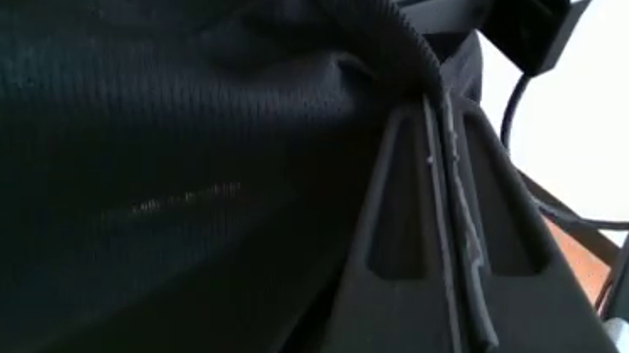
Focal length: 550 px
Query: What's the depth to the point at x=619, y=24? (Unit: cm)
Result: Approximately 126 cm.
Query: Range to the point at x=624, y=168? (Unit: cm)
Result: It's 147 cm away.
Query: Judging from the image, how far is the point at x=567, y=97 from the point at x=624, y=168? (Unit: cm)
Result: 27 cm
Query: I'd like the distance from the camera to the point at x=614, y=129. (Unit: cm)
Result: Its depth is about 142 cm.
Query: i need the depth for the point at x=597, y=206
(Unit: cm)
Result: It's about 158 cm away.
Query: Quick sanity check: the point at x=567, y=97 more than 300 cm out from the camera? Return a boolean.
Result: False
